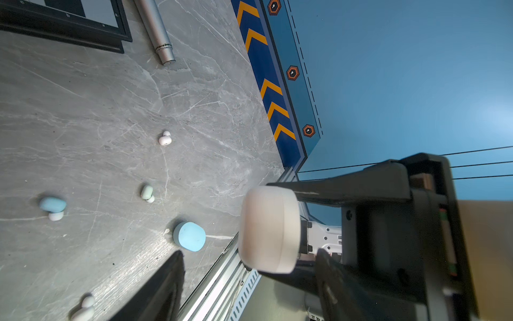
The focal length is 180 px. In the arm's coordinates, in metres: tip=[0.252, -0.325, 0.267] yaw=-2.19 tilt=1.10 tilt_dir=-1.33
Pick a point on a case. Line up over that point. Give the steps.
Case: at (269, 229)
Where the gripper would land: (248, 261)
Error right in the picture ≈ -0.009 m, ignoring height (the point only appears right of the landing spot because of the viewpoint)
Error up in the picture ≈ 0.017 m
Picture right, in the arm's axes = (cos(yaw), sin(yaw)) = (cos(-2.19), sin(-2.19)) = (-0.580, -0.814)
Picture up, in the arm's axes = (-sin(yaw), cos(yaw)) = (0.814, -0.580)
Move = error right × picture right + error up × picture up = -0.009 × (-0.580, -0.814) + 0.017 × (0.814, -0.580) = (0.019, -0.003) m
Target = tip + move = (0.252, -0.325) + (0.019, -0.003) = (0.271, -0.328) m
Distance to move = √(0.019² + (-0.003)²) = 0.019 m
Lined up before the move (within 0.02 m)? 0.019 < 0.02, so yes
